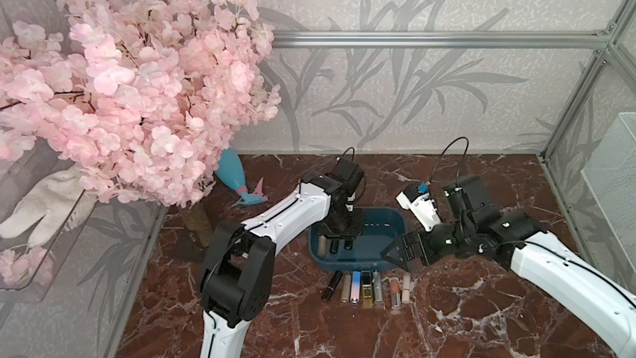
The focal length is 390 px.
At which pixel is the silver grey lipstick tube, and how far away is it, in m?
(377, 279), 0.944 m
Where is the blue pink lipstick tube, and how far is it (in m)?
(355, 276), 0.948 m
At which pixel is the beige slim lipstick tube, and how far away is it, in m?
(345, 287), 0.937 m
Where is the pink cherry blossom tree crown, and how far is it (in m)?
(148, 119), 0.649 m
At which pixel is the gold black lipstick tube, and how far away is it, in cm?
(366, 276), 95.1 cm
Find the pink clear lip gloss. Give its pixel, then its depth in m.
(394, 283), 0.942 m
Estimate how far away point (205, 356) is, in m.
0.604
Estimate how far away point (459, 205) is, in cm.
64.3
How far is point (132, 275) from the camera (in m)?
1.026
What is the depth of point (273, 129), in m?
1.209
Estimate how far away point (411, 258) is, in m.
0.695
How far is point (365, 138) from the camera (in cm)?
123.4
